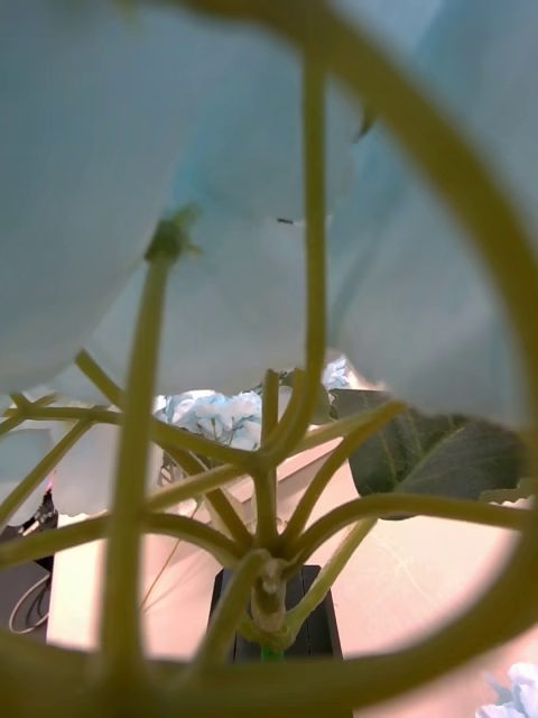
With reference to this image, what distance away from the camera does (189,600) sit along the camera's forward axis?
0.515 metres

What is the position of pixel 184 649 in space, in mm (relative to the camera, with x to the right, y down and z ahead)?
(-86, 314, 475)

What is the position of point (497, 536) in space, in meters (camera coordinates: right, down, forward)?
(0.225, 0.169, 0.419)

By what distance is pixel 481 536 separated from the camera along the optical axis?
425 millimetres

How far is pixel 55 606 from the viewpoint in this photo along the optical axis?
604 millimetres

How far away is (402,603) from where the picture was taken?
1.351ft

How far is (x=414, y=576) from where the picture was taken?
426mm

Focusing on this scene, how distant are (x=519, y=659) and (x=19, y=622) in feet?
6.115

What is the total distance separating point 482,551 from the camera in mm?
414

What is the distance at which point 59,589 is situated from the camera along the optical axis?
2.050 ft

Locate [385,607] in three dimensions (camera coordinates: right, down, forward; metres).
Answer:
(0.116, 0.235, 0.416)

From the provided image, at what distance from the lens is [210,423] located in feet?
1.835

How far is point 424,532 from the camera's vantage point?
454 millimetres

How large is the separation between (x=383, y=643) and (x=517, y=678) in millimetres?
105

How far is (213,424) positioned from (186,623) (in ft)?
0.747
